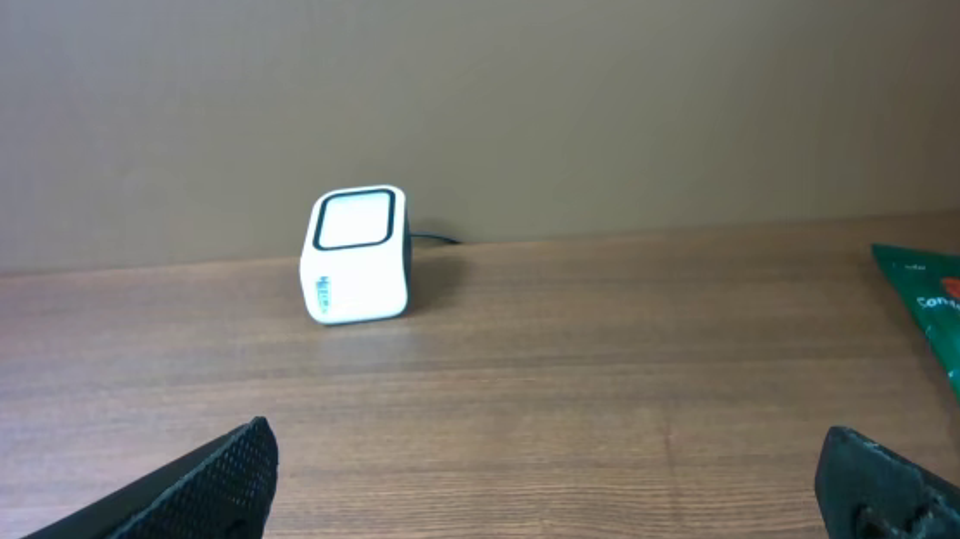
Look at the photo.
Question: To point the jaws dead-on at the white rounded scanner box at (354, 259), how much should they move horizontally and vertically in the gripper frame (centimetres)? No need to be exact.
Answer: 17 cm left, 14 cm down

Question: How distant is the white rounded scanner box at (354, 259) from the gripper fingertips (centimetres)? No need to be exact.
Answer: 43 cm

